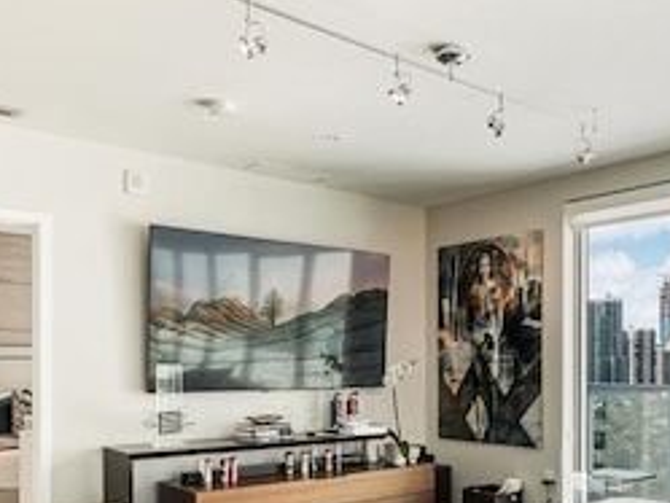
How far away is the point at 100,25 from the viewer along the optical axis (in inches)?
131

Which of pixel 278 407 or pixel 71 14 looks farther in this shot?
pixel 278 407

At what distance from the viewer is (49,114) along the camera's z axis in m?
4.48

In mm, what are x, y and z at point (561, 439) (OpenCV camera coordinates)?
(1607, 1332, 4811)

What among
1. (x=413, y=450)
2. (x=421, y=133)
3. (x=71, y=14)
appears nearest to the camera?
(x=71, y=14)

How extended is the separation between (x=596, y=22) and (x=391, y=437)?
353 centimetres

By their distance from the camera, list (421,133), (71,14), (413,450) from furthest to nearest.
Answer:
(413,450) > (421,133) > (71,14)

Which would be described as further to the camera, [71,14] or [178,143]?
[178,143]

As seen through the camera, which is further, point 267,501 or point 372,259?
point 372,259

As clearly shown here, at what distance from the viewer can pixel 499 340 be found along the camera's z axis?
5.43m

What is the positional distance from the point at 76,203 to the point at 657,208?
362 centimetres

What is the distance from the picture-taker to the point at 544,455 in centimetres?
494

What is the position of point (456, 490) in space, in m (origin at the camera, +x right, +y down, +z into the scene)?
(1.00, 1.98, 5.69)

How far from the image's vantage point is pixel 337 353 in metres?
5.61

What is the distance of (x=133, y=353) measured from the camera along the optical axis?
16.2ft

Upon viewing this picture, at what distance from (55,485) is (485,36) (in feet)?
11.6

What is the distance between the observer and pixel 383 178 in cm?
548

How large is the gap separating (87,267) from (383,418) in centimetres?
244

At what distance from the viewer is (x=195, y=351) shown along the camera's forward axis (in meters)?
5.06

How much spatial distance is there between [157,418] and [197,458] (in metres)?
0.45

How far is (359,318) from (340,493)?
148 cm

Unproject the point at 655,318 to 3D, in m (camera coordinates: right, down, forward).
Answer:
(2.17, 0.44, 4.57)

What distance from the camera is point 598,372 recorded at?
489cm
